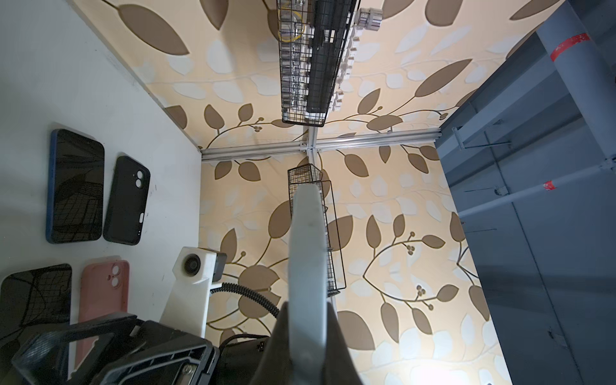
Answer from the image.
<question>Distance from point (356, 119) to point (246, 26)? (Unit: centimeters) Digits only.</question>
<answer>45.3</answer>
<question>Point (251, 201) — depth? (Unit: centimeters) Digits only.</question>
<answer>80.2</answer>
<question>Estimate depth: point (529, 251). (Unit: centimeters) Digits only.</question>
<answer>239.7</answer>
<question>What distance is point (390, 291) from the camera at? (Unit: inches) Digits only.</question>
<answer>28.2</answer>
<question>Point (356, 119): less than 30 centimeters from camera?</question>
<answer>no</answer>
